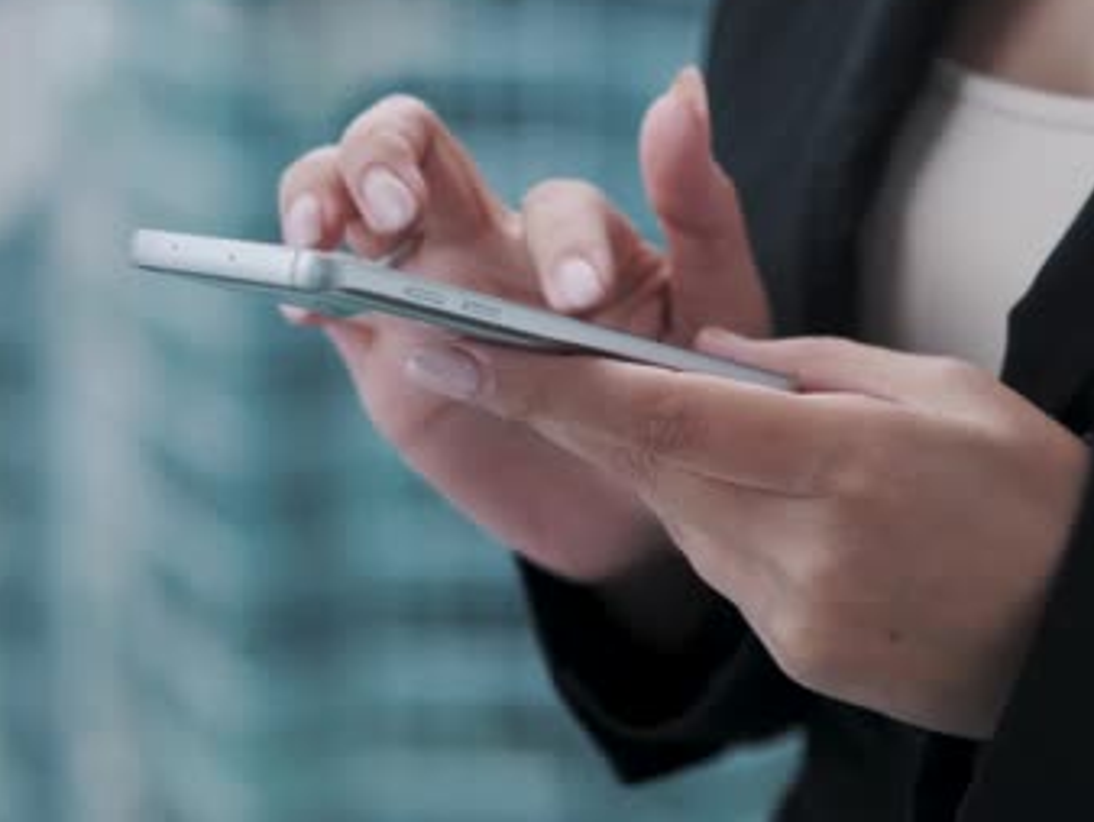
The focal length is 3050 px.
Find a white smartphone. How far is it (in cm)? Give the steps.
Location: (409, 302)
Edges: (131, 244), (791, 380)
Span in the image = √((791 - 131)² + (380 - 244)²) = 674 px
True span ≈ 14.5 cm
Depth = focal length × true span / span in the image = 3050 × 14.5 / 674 = 65.6 cm
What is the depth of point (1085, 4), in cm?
83.3
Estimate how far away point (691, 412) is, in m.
0.669
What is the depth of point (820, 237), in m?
0.844
